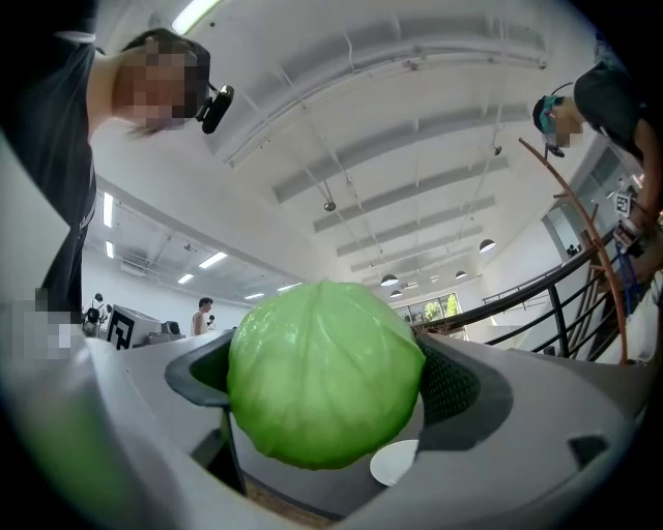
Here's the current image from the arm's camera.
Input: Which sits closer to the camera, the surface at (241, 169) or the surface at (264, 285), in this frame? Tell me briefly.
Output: That's the surface at (241, 169).
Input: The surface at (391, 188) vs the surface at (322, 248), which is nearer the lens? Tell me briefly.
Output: The surface at (391, 188) is closest.
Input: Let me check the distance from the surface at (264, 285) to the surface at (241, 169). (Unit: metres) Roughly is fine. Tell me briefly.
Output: roughly 5.3 m
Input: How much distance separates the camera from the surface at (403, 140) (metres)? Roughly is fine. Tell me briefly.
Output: 2.0 m.
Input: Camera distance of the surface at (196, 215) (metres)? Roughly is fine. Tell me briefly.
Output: It's roughly 1.5 m from the lens.
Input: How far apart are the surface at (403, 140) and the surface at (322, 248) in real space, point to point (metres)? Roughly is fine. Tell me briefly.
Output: It's about 3.4 m.
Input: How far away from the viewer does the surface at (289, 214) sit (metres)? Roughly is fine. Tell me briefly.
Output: Estimated at 3.3 m.
